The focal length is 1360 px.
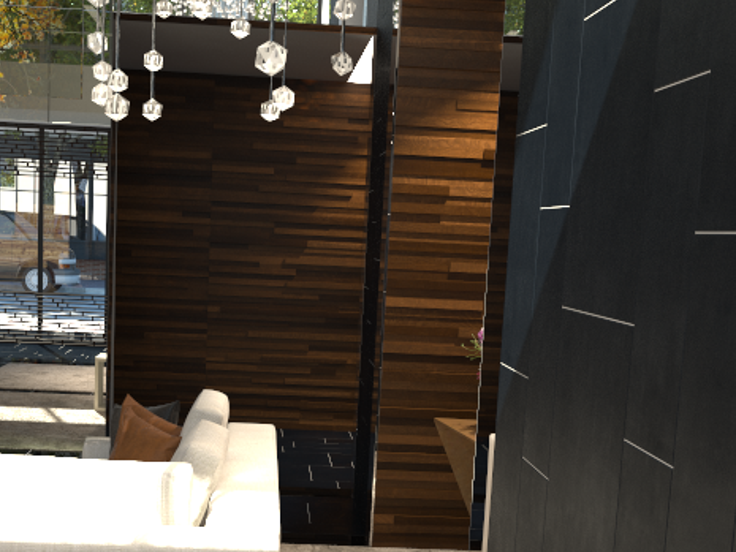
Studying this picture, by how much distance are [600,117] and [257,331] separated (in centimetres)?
874

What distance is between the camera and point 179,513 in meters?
4.20

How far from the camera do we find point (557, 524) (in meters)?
2.68

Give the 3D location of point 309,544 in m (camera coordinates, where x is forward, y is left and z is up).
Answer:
(6.96, 0.30, -1.39)

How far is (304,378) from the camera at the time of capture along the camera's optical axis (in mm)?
11245

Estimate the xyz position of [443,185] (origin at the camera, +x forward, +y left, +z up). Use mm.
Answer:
(6925, -375, 434)

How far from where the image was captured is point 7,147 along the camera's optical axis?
8.14 metres

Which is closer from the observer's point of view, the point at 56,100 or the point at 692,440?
the point at 692,440

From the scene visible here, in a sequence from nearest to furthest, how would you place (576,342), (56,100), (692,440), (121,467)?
(692,440)
(576,342)
(121,467)
(56,100)

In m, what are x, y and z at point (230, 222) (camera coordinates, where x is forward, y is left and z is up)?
(11.15, 1.11, 0.42)

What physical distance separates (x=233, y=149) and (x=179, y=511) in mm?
7176

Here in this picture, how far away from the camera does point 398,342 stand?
22.8 feet

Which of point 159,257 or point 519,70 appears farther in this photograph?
point 159,257

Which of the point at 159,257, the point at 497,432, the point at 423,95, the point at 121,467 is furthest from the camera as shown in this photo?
the point at 159,257

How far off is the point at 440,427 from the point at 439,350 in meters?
0.47

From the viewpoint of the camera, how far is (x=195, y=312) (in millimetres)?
11150

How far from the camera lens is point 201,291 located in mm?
11160

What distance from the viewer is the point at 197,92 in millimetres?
11101

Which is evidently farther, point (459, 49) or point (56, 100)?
point (56, 100)

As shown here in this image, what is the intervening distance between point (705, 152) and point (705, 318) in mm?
236

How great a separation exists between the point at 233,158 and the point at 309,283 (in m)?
1.16

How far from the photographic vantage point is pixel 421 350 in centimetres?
695

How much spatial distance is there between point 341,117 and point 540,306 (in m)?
8.31
